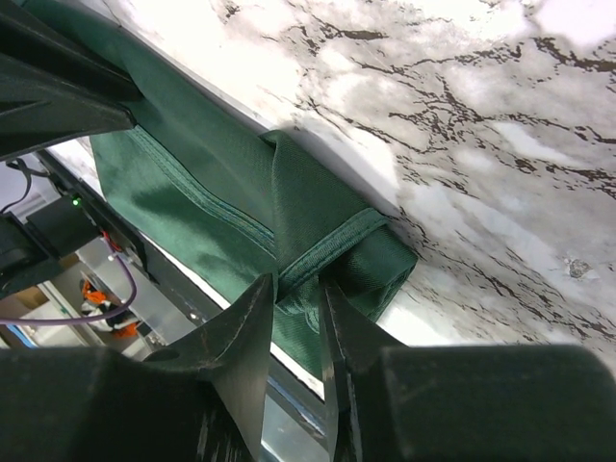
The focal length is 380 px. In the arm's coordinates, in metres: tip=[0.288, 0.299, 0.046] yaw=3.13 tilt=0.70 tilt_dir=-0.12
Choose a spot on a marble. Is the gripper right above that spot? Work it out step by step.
Marble: pixel (465, 113)
Where the gripper would land: (295, 282)
Offset right in the image ≈ 0.036 m
Offset up in the image ≈ 0.072 m
Image right, in the arm's axes = (cos(yaw), sin(yaw)) = (cos(3.13), sin(3.13)) = (-1.000, 0.012)
Image up, in the arm's axes = (-sin(yaw), cos(yaw)) = (-0.012, -1.000)
Move = offset right × image right + offset up × image up = 0.036 × (-1.000, 0.012) + 0.072 × (-0.012, -1.000) = (-0.037, -0.072) m
Target = tip + move = (0.288, 0.299) + (-0.037, -0.072) = (0.251, 0.227) m
Length of the move = √((-0.037)² + (-0.072)²) = 0.081 m
Lined up (within 0.02 m)? 0.081 ≥ 0.02, so no
